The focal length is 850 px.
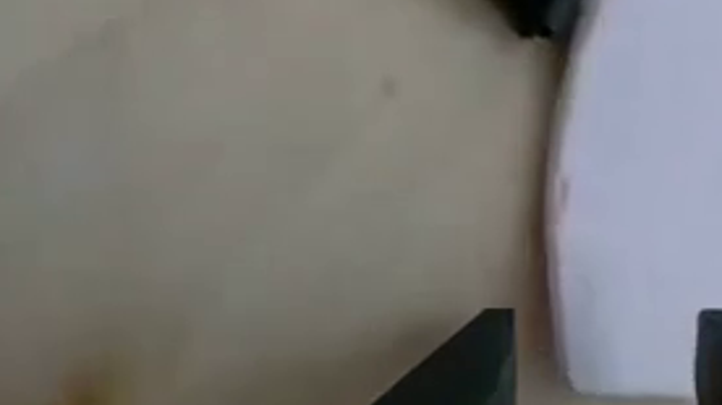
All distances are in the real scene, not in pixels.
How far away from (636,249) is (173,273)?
6.3 centimetres

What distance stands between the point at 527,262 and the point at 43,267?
5.4 centimetres

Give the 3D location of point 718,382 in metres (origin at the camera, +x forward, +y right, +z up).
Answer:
(0.086, 0.039, -0.020)

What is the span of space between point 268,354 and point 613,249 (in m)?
0.050

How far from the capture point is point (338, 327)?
0.091 m

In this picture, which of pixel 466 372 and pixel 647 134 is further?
pixel 647 134

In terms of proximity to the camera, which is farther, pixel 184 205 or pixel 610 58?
pixel 610 58

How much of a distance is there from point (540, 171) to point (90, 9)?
0.178 feet

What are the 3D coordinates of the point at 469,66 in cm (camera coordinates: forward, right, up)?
(9.5, 1.3, 1.5)

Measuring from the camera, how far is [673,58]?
0.371ft

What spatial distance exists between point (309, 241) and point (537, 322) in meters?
0.035

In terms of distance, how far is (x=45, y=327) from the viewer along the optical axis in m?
0.076

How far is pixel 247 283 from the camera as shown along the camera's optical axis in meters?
0.085

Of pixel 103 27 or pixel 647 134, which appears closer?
pixel 103 27

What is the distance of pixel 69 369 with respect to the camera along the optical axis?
0.253 feet

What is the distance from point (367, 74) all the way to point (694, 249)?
0.200ft

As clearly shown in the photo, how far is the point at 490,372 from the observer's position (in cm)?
8.3

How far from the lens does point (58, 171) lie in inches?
2.96

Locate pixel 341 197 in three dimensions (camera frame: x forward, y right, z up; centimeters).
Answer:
(9.0, -0.2, 0.1)

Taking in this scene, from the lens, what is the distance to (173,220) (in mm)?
81

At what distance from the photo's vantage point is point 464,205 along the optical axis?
9.7 centimetres
